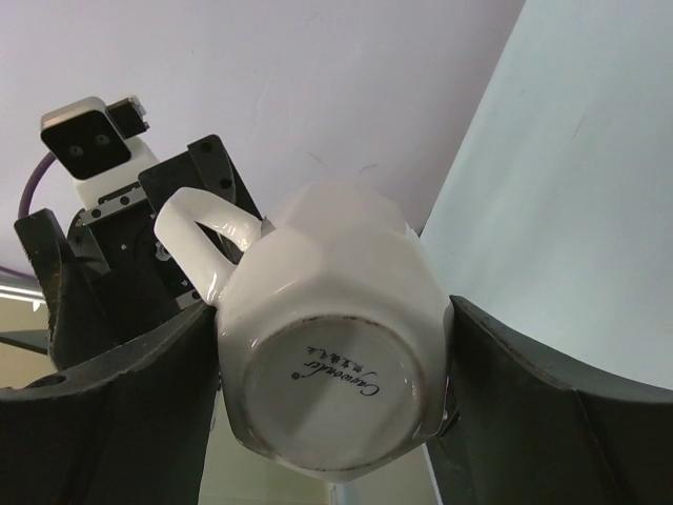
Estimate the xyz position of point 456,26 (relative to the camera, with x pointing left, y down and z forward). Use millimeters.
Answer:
(-182, -359, 641)

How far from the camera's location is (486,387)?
0.102 meters

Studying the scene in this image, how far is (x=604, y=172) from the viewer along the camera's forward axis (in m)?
0.372

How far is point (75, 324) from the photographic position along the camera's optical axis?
0.202m

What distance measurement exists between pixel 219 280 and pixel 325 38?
2.011ft

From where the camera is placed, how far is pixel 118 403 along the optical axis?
0.232 feet

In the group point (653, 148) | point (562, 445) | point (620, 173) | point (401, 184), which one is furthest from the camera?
point (401, 184)

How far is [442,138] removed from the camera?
73.6cm

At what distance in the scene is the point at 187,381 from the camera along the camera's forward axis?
0.101 metres

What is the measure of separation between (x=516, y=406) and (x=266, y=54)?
0.671 metres

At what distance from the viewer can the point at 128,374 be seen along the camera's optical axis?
7.8 cm

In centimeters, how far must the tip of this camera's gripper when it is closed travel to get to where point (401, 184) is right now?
65.7

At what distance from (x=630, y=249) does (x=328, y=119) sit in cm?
50.7

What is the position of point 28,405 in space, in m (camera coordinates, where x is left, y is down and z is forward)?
(0.039, 0.019, 0.051)

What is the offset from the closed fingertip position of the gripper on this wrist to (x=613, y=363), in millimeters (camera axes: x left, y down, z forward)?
(-216, 69, 171)

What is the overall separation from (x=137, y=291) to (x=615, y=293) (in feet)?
1.193

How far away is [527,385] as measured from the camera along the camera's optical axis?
0.079 metres

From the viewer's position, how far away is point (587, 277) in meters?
0.365

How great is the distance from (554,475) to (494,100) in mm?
617

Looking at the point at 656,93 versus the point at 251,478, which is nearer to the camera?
the point at 656,93

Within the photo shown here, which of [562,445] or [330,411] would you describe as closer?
[562,445]

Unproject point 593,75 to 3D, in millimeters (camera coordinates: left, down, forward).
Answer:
(-256, -182, 412)

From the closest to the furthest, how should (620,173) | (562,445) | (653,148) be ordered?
(562,445) → (653,148) → (620,173)

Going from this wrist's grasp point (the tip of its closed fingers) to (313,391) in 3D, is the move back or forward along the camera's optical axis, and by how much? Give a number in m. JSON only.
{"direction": "back", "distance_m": 0.047}

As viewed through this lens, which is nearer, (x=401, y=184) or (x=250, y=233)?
(x=250, y=233)

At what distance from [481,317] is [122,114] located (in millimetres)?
268

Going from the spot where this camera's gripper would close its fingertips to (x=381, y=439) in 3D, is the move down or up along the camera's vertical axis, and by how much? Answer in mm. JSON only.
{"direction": "down", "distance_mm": 31}
